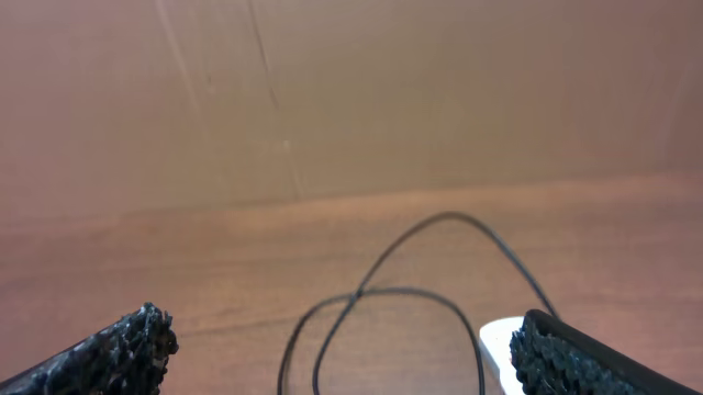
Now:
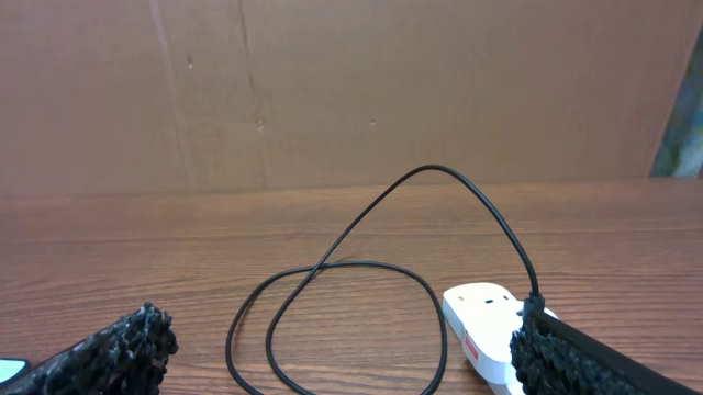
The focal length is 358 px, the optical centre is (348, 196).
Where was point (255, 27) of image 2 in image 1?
[272, 45]
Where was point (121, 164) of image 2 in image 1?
[158, 184]
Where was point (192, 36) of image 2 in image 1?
[211, 59]
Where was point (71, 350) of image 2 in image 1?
on the gripper
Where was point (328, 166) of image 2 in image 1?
[357, 174]
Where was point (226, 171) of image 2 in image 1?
[257, 185]
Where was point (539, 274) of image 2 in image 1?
[577, 299]
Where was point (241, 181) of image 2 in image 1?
[272, 193]
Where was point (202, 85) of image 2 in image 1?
[225, 105]
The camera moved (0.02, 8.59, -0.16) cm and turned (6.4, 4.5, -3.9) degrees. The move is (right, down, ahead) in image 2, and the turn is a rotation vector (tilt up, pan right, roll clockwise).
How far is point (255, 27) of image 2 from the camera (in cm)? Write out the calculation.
Same point in image 1: (272, 45)
Lens distortion: small
With the camera's turn undone = (272, 45) rotated by (-6.4, -4.5, 3.9) degrees = (255, 82)
Shift in y = 82 - 27 = 55 px
Pixels from centre = 82 - 196 = -114 px
Depth = (focal length * move down - pixels from centre * move ahead) / shift = (358 * 8.59 - (-114) * (-0.16)) / 55 = (3075.22 - 18.24) / 55 = 3056.98 / 55 = 55.6 cm
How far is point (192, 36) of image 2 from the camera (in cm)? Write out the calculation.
Same point in image 1: (211, 59)
Lens distortion: small
With the camera's turn undone = (211, 59) rotated by (-6.4, -4.5, 3.9) degrees = (192, 90)
Shift in y = 90 - 36 = 54 px
Pixels from centre = 90 - 196 = -106 px
Depth = (focal length * move down - pixels from centre * move ahead) / shift = (358 * 8.59 - (-106) * (-0.16)) / 54 = (3075.22 - 16.96) / 54 = 3058.26 / 54 = 56.6 cm
